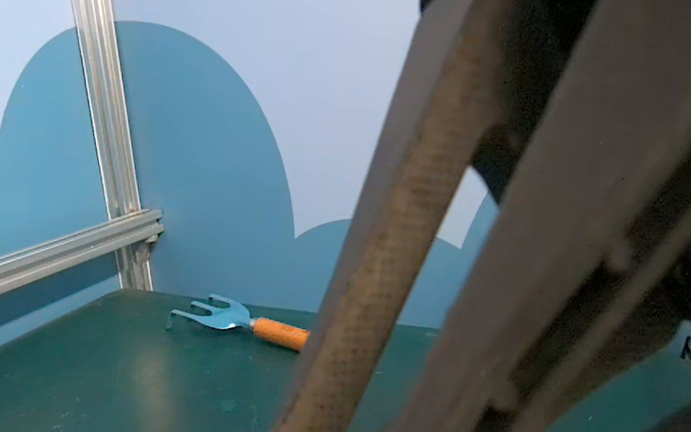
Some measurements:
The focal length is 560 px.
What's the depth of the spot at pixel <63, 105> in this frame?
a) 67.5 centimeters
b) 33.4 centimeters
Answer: a
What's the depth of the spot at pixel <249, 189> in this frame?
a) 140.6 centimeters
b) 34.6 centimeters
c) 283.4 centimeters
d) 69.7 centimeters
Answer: d
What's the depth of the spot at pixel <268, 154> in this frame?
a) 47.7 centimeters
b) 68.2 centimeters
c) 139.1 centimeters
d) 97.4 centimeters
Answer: b
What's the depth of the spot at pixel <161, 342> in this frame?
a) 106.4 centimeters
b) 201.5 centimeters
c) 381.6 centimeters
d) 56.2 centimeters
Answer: d
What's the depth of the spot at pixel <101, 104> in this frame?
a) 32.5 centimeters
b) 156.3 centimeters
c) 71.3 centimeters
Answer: c
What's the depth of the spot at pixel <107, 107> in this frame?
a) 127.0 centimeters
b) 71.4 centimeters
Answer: b
